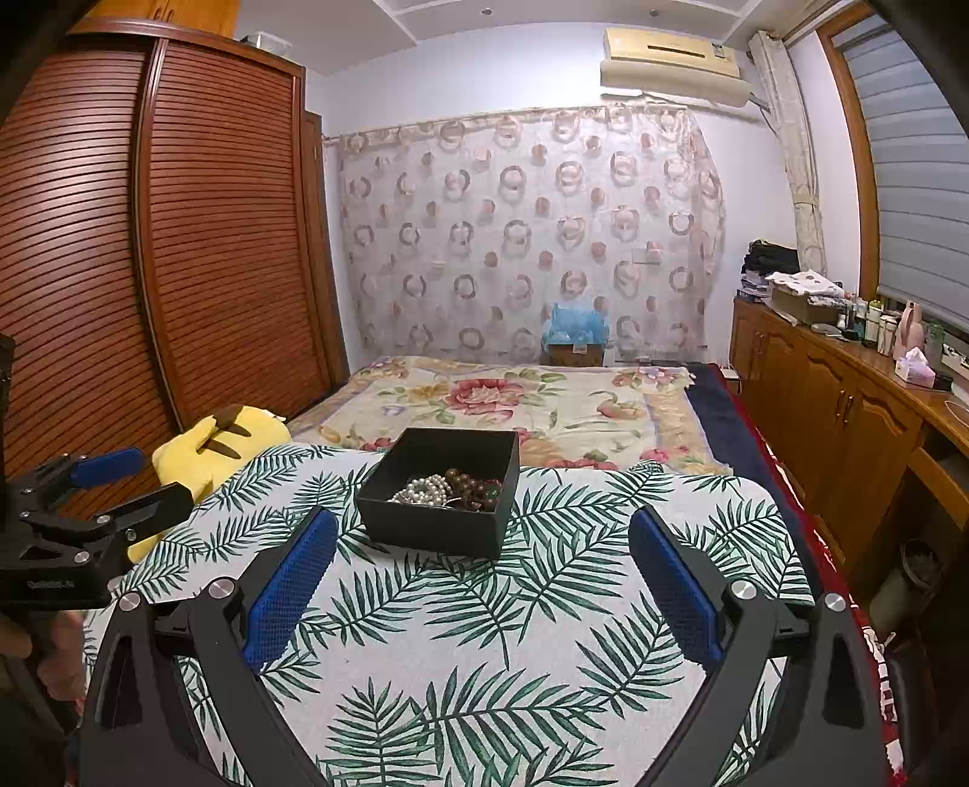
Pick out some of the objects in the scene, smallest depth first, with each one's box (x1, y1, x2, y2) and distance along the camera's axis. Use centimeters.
floral blanket: [115, 443, 813, 787]; 21.1 cm
pearl bracelet: [391, 474, 452, 507]; 36.8 cm
black box: [356, 428, 520, 559]; 41.8 cm
yellow plush toy: [128, 405, 291, 562]; 61.0 cm
floral blanket: [290, 357, 730, 475]; 109.7 cm
wooden cabinet: [752, 314, 800, 455]; 134.4 cm
wooden cabinet: [730, 309, 759, 388]; 170.3 cm
blue plastic bag: [543, 304, 609, 347]; 205.3 cm

